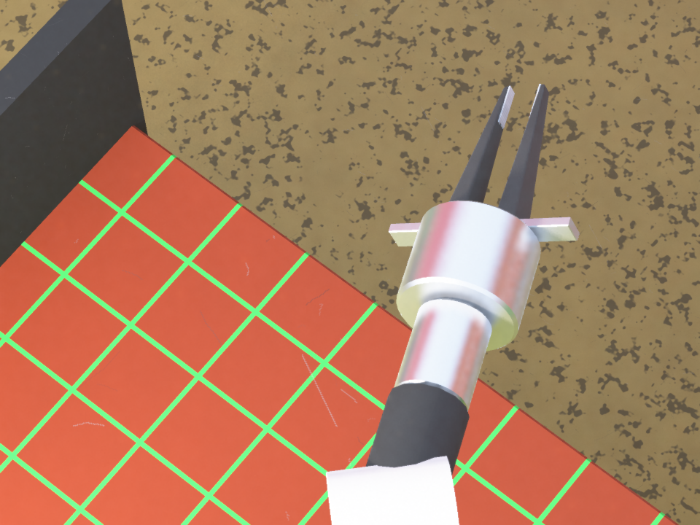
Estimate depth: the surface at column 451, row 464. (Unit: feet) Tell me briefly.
Depth: 4.6 ft.
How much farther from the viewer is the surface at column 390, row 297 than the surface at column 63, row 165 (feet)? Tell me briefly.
2.6 ft.
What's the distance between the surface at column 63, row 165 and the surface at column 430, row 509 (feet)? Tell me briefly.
Approximately 1.5 ft.
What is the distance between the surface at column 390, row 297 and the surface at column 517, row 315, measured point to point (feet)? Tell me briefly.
~3.4 ft
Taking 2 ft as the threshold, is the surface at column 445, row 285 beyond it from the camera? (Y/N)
Y
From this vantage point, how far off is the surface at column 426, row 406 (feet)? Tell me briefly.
Estimated at 4.6 ft.
